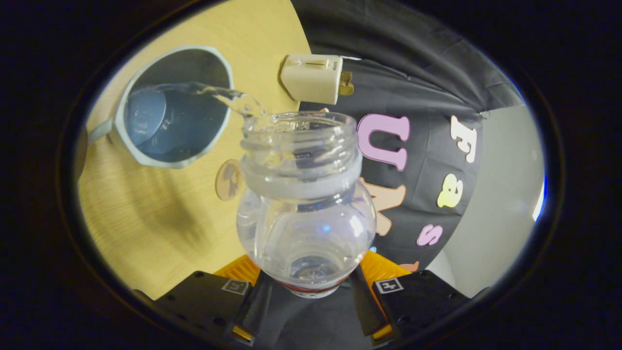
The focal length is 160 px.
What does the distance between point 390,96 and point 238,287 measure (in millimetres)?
1040

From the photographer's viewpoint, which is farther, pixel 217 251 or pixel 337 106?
pixel 337 106

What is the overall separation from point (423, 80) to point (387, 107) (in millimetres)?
451

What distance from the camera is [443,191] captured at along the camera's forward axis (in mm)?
786

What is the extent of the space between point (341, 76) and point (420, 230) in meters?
1.086

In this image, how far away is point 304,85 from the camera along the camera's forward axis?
0.389 m

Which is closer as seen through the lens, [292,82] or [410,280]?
[410,280]

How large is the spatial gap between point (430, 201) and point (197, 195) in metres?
1.109

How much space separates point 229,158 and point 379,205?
80.1 centimetres

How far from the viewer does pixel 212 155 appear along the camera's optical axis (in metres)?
0.230

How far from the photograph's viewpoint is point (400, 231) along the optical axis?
2.844 ft

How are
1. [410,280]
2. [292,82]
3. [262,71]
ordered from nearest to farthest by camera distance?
[410,280]
[262,71]
[292,82]

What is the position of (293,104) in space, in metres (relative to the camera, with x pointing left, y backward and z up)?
(0.087, -0.580, 0.359)

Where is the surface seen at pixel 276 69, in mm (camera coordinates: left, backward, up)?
(110, -335, 366)

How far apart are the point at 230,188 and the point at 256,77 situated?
301 mm

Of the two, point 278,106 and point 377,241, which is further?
point 377,241

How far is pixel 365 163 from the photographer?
0.800 m

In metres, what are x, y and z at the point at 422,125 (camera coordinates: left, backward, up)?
(-0.643, -0.738, 0.381)

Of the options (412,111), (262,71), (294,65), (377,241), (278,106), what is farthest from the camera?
(377,241)

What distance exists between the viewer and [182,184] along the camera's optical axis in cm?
16.9

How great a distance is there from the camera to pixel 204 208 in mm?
231

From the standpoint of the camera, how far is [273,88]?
1.245 feet

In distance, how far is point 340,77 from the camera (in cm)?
39.9
